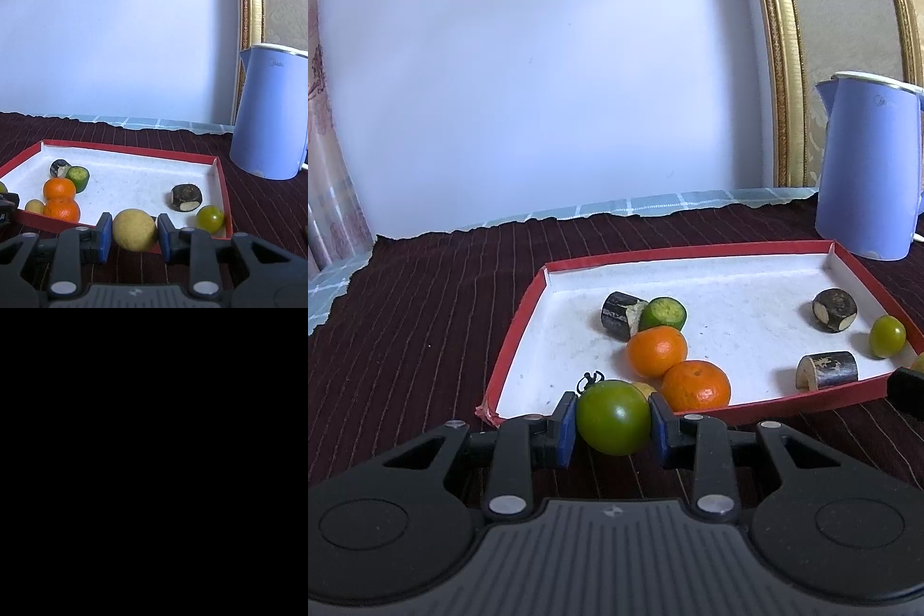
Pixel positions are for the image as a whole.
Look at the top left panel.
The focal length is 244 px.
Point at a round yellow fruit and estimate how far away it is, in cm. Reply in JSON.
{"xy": [134, 228], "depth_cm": 12.8}
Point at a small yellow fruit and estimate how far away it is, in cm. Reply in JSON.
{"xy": [34, 206], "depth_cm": 26.8}
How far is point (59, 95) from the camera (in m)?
1.020
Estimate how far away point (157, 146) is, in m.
0.494
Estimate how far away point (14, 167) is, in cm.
36.1
